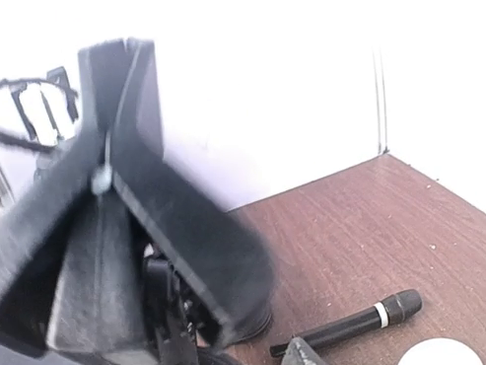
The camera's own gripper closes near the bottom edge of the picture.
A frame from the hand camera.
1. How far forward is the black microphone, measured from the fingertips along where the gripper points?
0.224 meters.
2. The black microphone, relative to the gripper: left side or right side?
Right.
